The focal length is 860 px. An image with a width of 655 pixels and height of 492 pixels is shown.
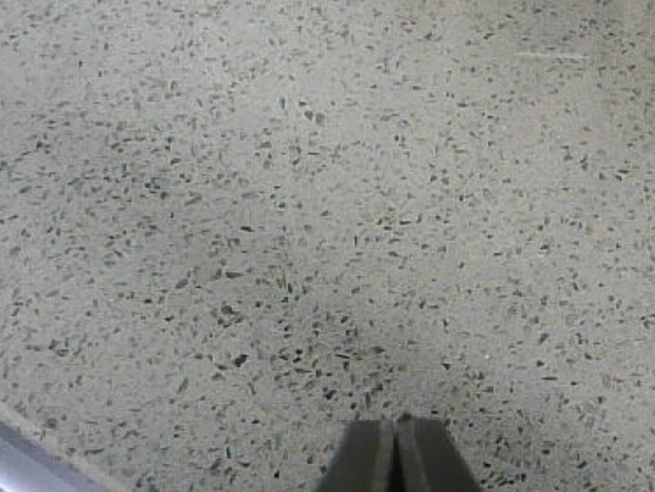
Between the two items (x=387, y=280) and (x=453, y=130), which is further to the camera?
(x=453, y=130)

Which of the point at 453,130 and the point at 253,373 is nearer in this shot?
the point at 253,373

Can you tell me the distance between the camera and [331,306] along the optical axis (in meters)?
0.235

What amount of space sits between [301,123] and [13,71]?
0.277 feet

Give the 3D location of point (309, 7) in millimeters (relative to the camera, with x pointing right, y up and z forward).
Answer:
(-5, 77, 286)

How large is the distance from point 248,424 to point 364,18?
0.141 meters

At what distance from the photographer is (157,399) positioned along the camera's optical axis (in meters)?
0.219

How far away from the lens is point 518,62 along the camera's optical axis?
0.929 feet

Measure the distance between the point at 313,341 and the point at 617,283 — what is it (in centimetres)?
9.0

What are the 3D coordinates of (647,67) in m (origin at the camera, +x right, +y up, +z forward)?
(0.108, 0.060, 0.287)

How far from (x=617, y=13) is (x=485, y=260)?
0.114m

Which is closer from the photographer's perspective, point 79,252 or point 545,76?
point 79,252

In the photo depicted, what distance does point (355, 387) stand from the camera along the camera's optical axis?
224 millimetres

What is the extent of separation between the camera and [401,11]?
0.947ft

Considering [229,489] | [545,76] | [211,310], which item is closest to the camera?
[229,489]

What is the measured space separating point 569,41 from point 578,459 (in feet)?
0.472

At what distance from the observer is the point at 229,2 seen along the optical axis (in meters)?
0.283

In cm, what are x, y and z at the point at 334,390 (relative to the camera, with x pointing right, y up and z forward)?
(0.2, -3.7, 22.3)

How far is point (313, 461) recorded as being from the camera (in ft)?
0.701

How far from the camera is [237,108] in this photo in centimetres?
26.4

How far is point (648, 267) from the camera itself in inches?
9.82

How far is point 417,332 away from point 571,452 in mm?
51

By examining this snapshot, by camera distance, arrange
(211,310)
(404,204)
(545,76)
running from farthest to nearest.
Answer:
(545,76) → (404,204) → (211,310)
